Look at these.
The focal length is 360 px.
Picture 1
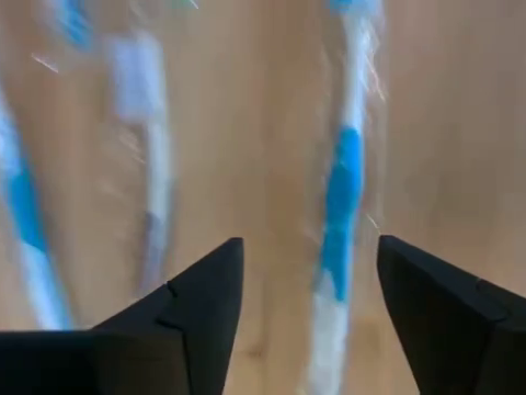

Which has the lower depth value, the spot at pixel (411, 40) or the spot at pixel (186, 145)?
The spot at pixel (411, 40).
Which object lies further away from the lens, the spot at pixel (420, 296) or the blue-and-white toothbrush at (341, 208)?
The blue-and-white toothbrush at (341, 208).
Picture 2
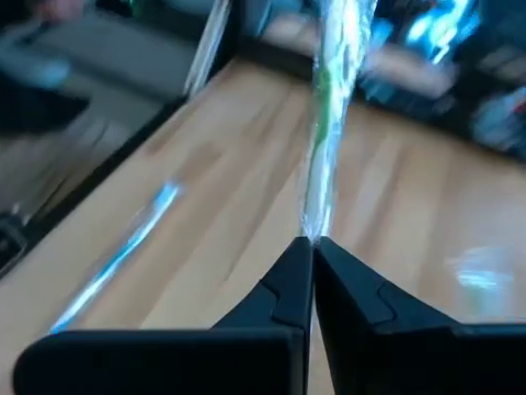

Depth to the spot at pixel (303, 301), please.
0.067 meters.
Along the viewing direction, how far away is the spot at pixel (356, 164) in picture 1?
0.124 meters.
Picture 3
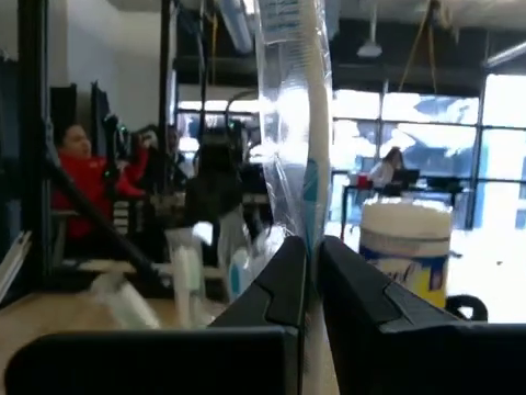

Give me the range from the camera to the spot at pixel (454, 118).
4.158 meters.
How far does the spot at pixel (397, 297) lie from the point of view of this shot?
0.067 meters.
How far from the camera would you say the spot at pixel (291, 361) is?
0.035 meters.
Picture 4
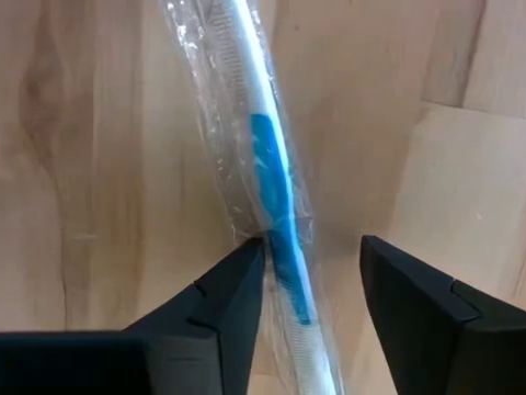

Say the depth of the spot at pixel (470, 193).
0.103 meters.
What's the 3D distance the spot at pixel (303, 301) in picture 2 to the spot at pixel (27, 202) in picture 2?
0.418 meters.
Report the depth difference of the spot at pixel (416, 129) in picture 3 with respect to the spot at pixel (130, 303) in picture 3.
4.043 meters.
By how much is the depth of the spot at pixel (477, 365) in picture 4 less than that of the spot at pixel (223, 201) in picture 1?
0.087 meters.
